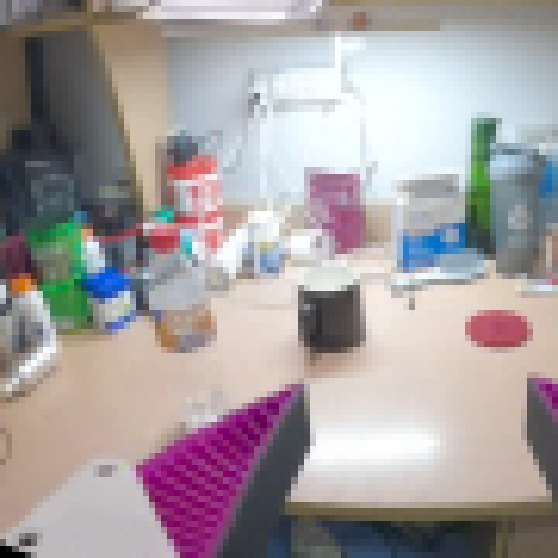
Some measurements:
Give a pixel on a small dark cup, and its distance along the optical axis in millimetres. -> (x=331, y=300), 728 mm
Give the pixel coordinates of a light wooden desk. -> (x=418, y=406)
